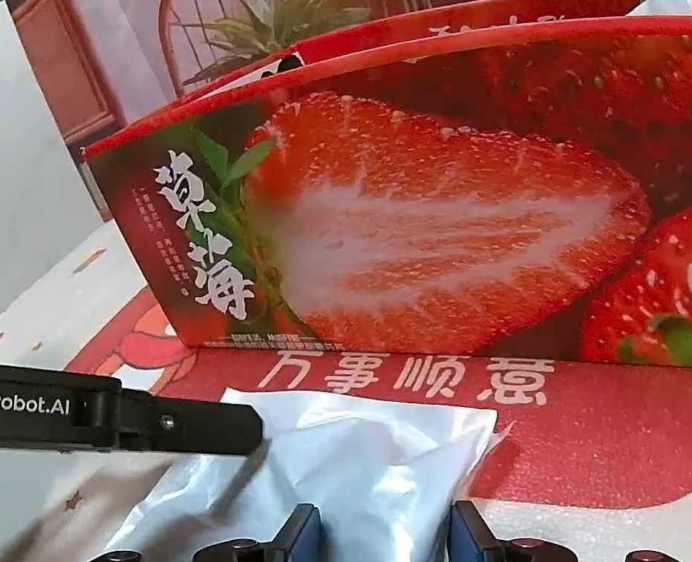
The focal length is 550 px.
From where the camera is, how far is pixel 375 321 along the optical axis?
244 millimetres

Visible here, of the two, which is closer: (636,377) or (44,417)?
(44,417)

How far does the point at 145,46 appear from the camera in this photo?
0.801 metres

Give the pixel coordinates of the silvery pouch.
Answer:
[367,511]

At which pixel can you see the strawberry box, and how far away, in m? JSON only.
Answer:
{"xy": [485, 230], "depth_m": 0.197}

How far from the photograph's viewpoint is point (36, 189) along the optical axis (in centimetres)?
114.2

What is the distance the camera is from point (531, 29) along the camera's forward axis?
0.150 meters

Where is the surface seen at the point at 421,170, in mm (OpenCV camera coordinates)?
(26, -40, 194)

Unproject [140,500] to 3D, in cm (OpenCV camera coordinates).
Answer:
(-9.1, 9.1, 21.5)

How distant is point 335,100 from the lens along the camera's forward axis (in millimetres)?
193

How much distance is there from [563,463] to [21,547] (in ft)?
0.819

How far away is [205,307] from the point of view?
0.957 ft

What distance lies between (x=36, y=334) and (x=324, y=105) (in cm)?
38.5

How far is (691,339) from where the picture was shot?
0.588 ft

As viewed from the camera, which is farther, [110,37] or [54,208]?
[54,208]

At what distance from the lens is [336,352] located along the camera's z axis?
0.268m

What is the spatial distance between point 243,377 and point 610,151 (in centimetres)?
20.3

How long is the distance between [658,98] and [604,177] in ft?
0.111
